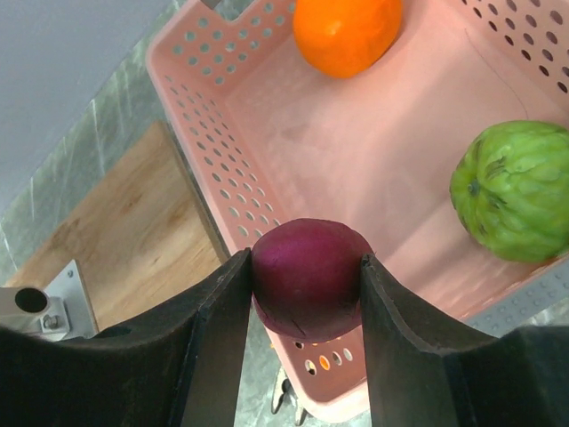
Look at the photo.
Between the surface at 443,130 and the surface at 267,52, the one lying at greater depth is the surface at 267,52.
The camera is separated from the surface at 273,40 by 335 mm.
Of the surface at 429,344 and the surface at 338,345, the one in front from the camera's view is the surface at 429,344.
As the crow flies, the surface at 557,242 to the surface at 338,345 is 136 mm.
